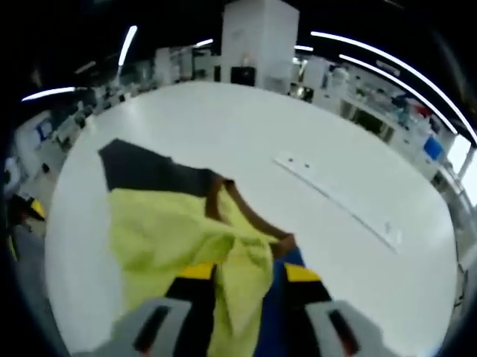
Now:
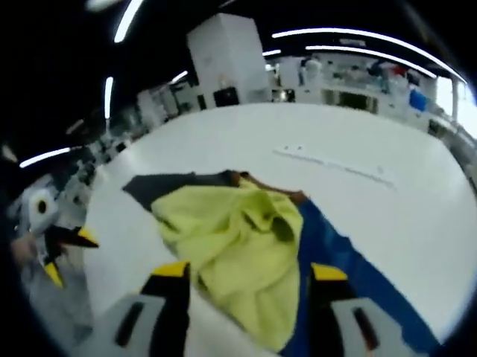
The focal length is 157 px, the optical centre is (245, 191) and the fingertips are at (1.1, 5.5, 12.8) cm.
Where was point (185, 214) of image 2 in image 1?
[136, 232]
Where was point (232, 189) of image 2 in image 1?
[201, 216]
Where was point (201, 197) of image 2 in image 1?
[159, 216]
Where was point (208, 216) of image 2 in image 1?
[162, 244]
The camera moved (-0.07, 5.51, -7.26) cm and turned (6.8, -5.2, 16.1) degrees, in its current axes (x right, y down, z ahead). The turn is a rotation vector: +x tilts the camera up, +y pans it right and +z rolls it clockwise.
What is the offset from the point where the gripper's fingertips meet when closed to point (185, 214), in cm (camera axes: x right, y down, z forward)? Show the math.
In image 1: (136, 232)
Lens distortion: too large to triangulate
Estimated depth ≈ 20.9 cm
Right of the camera ≈ -8.4 cm
Down from the camera ≈ 3.2 cm
From the fingertips = (right, down, depth) - fingertips = (-8.4, 3.2, 20.9) - (1.1, 5.5, 12.8) = (-9.5, -2.3, 8.1) cm
Between the fingers? no
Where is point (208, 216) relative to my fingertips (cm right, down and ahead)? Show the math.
In image 1: (162, 244)
Lens distortion: too large to triangulate
Estimated depth ≈ 20.9 cm
Right of the camera ≈ -5.1 cm
Down from the camera ≈ 3.3 cm
From the fingertips = (right, down, depth) - fingertips = (-5.1, 3.3, 20.9) - (1.1, 5.5, 12.8) = (-6.2, -2.2, 8.1) cm
Between the fingers? no
